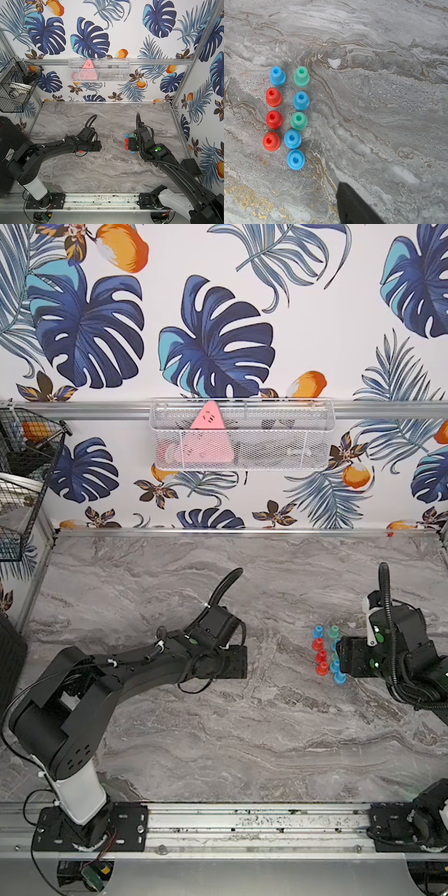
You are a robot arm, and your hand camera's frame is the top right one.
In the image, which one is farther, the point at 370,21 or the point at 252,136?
the point at 370,21

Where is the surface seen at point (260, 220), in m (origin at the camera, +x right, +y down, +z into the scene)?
(-0.104, 0.141, 0.239)

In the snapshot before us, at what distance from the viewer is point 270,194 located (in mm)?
248

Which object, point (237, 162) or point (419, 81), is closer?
point (237, 162)

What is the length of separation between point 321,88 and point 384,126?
0.105m

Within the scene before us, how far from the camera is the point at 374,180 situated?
28.3 cm

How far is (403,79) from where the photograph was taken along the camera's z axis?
0.323 metres

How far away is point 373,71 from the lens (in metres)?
0.317

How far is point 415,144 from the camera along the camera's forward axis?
30.4 cm

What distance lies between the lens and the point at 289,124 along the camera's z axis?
0.272 metres

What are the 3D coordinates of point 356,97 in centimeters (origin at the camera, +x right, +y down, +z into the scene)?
(2.8, -2.2, 30.2)

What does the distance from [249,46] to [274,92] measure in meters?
0.114

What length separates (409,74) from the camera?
32.6 cm

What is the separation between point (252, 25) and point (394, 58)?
0.833 feet

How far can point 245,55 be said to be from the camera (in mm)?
279

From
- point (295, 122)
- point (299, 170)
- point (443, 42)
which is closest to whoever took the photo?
point (295, 122)

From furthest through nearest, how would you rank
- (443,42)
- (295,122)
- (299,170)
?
(443,42), (299,170), (295,122)

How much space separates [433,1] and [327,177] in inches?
13.20

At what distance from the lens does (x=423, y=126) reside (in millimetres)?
312

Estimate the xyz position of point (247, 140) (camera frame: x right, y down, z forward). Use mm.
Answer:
(-136, 43, 254)

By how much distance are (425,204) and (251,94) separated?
0.919 ft

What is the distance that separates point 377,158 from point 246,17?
319 mm

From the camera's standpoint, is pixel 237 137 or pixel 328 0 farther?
pixel 328 0
